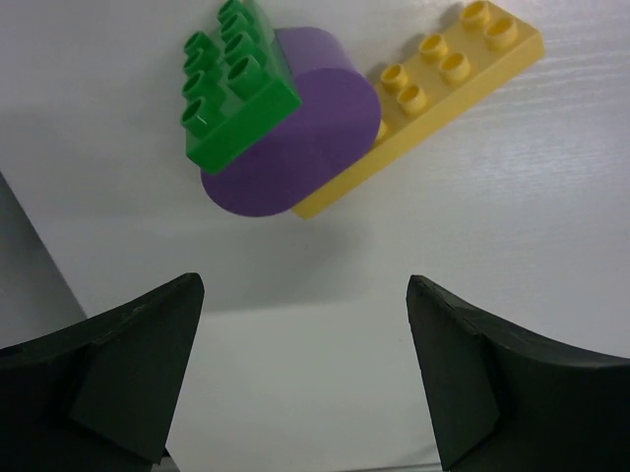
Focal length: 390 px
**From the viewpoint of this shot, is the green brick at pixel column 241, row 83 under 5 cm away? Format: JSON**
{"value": false}

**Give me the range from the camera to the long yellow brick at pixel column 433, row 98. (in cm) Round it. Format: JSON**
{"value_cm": 13}

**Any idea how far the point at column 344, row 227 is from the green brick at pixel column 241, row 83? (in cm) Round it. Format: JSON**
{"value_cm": 10}

